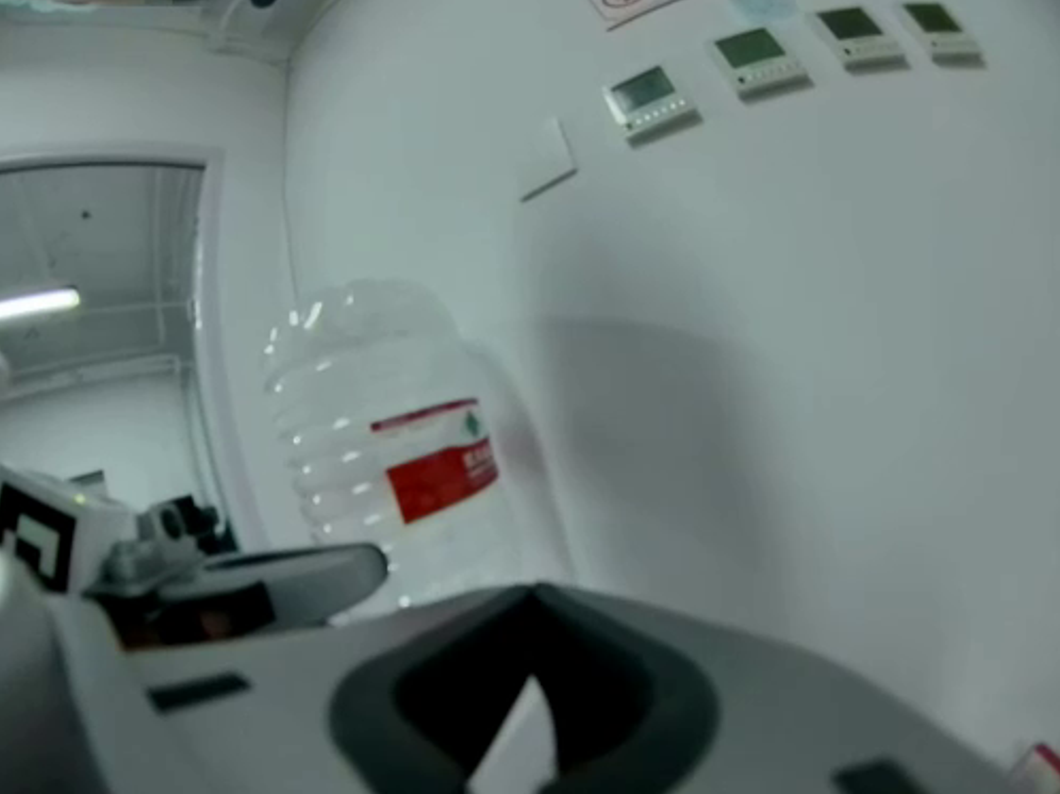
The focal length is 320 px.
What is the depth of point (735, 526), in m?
0.31
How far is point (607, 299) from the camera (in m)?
0.34
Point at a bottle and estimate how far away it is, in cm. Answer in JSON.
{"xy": [379, 422], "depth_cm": 27.2}
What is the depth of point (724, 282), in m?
0.27
